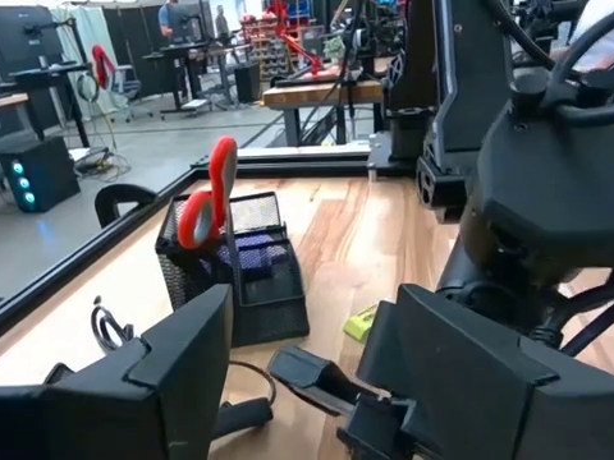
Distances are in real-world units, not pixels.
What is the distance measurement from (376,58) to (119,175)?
2574 mm

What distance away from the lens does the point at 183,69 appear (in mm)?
5237

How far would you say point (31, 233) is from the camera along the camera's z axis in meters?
2.707

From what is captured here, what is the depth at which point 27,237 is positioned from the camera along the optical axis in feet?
8.685

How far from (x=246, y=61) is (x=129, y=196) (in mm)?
5132

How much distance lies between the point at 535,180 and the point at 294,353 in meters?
0.156

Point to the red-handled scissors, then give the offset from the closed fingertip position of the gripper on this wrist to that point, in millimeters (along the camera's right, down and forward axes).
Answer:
(206, 206), offset (-69, -35, 158)

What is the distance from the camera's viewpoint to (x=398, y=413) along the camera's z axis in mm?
207

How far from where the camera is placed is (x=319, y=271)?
1.406 ft

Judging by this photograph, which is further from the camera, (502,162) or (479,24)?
(479,24)

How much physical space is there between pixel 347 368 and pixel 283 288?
4.30 inches

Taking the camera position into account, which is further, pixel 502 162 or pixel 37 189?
pixel 37 189

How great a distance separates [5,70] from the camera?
11.248 feet

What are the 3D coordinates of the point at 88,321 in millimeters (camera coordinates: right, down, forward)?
(-210, 88, 383)

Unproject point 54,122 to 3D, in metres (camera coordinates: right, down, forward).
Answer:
(-2.515, -1.075, 3.955)

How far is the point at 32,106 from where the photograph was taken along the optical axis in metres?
3.303

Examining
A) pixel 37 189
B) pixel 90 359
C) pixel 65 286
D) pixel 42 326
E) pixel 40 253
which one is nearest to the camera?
pixel 90 359

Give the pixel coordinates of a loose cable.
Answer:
(108, 325)

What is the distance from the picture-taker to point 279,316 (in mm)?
329
